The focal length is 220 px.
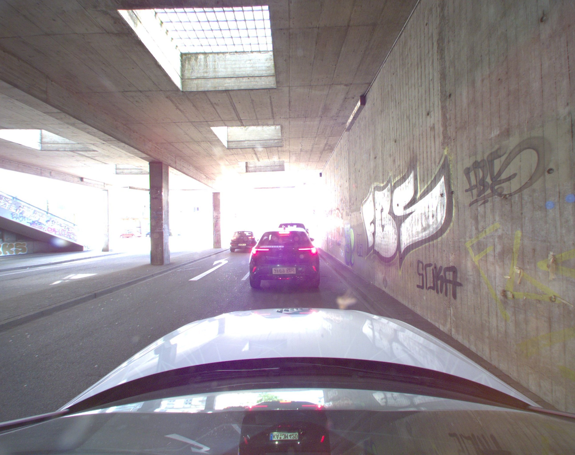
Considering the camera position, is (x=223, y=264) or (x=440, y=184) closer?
(x=440, y=184)

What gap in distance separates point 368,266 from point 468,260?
3.30 meters

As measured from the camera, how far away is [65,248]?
51.0ft

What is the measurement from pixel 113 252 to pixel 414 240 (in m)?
18.6

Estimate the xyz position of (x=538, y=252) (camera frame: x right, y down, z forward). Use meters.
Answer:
(2.06, 0.21, 1.79)

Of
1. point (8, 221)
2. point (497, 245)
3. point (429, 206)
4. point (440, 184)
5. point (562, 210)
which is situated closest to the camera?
point (562, 210)

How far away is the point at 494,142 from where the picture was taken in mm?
2146

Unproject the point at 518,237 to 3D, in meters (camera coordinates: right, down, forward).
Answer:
(2.05, 0.10, 1.95)

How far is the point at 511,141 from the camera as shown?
199cm

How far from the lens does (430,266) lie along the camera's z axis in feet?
10.4

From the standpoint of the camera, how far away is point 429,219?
125 inches

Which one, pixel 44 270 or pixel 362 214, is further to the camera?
pixel 44 270

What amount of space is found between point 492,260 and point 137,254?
16.9m

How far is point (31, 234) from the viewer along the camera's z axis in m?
13.4

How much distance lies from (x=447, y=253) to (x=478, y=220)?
0.61 meters

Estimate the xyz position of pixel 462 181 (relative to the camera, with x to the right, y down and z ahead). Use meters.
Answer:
(2.03, -0.52, 2.55)

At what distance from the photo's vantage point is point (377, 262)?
5.08 m

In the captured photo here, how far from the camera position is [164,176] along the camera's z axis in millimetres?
8693

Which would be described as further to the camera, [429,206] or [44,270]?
[44,270]

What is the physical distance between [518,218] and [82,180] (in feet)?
64.3

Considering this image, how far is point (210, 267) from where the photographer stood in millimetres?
8416

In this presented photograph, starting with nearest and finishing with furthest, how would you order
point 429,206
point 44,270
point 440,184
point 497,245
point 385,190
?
1. point 497,245
2. point 440,184
3. point 429,206
4. point 385,190
5. point 44,270

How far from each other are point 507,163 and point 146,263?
459 inches
